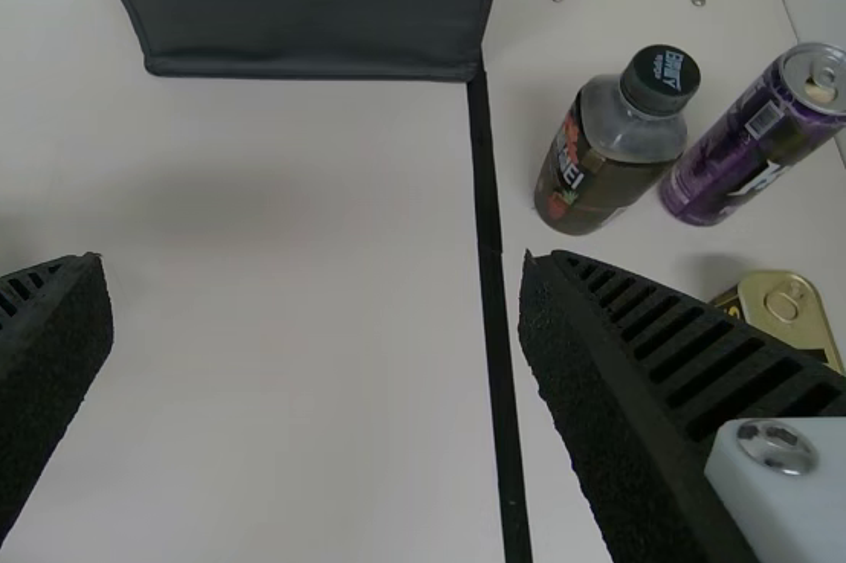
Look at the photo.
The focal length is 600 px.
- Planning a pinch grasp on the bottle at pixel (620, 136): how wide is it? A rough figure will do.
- 7 cm
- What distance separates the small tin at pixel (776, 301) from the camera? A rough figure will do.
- 41 cm
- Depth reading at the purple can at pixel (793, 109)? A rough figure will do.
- 36 cm
